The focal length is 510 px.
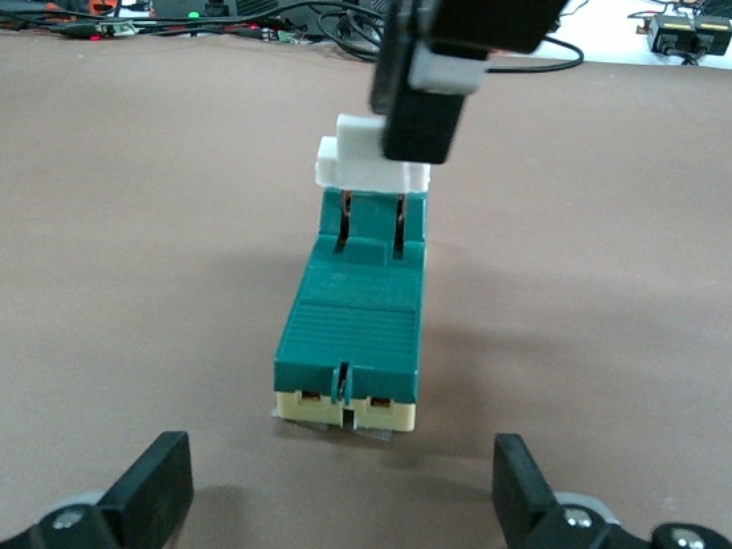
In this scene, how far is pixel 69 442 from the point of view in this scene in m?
0.163

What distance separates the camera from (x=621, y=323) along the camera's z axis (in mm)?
207

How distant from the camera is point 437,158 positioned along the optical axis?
0.161m

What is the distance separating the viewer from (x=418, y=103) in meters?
0.150

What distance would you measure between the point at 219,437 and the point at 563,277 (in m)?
0.162

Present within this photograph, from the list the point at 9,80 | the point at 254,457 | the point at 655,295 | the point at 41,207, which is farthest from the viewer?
the point at 9,80

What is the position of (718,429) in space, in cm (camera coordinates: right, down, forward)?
(11.7, 5.1, 16.4)

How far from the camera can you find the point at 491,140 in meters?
0.368

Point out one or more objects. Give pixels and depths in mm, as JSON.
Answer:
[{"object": "load switch", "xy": [356, 324], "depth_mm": 164}]

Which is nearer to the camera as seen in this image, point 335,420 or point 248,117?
point 335,420

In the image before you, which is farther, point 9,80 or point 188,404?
point 9,80

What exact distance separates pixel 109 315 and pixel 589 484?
189mm

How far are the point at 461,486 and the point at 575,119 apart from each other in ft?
1.139

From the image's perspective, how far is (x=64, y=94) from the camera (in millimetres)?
450

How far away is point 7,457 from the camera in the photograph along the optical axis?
159 millimetres

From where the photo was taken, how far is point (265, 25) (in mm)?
634

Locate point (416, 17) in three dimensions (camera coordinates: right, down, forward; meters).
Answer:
(0.014, -0.070, 0.139)

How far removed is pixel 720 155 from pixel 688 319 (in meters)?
0.208
